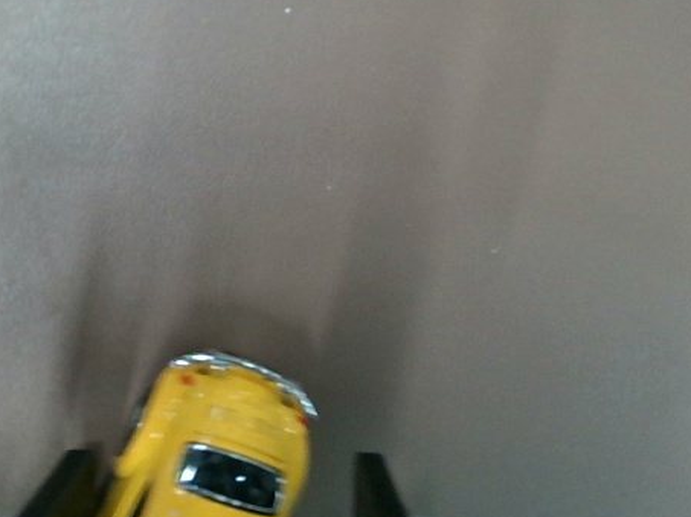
Query: whats the distance to the car from the gripper fingers
(a) 0.027 m
(b) 0.040 m
Result: b
